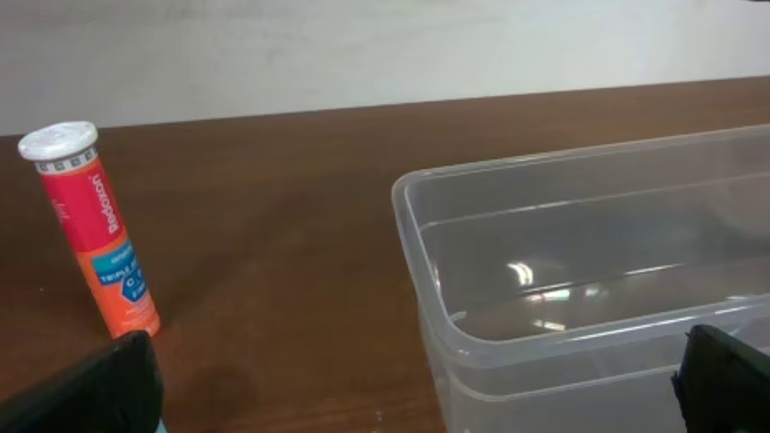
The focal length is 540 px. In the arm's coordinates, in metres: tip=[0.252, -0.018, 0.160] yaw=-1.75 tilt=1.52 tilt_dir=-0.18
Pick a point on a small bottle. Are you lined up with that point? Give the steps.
Small bottle: at (60, 146)
Where the gripper would land, going straight down: below the image
Offset right in the image ≈ -0.176 m
Offset up in the image ≈ 0.160 m
Image right, in the arm's axes = (cos(yaw), sin(yaw)) = (cos(-1.75), sin(-1.75)) = (-0.178, -0.984)
Image up, in the arm's axes = (-sin(yaw), cos(yaw)) = (0.984, -0.178)
Move = offset right * image right + offset up * image up = -0.176 * (-0.178, -0.984) + 0.160 * (0.984, -0.178) = (0.189, 0.145) m
New position = tip + move = (0.252, -0.018) + (0.189, 0.145) = (0.441, 0.127) m
Length of the move = sqrt(0.189^2 + 0.145^2) = 0.238 m
Lined up (within 0.02 m)? 0.238 >= 0.02, so no
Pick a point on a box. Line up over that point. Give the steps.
Box: at (586, 249)
Where the gripper would land, going straight down: below the image
Offset right in the image ≈ 0.099 m
Offset up in the image ≈ 0.210 m
Image right, in the arm's axes = (cos(yaw), sin(yaw)) = (cos(-1.75), sin(-1.75)) = (-0.178, -0.984)
Image up, in the arm's axes = (-sin(yaw), cos(yaw)) = (0.984, -0.178)
Move = offset right * image right + offset up * image up = 0.099 * (-0.178, -0.984) + 0.210 * (0.984, -0.178) = (0.189, -0.135) m
New position = tip + move = (0.252, -0.018) + (0.189, -0.135) = (0.441, -0.153) m
Length of the move = sqrt(0.189^2 + (-0.135)^2) = 0.232 m
Already lined up (within 0.02 m)? 0.232 >= 0.02, so no
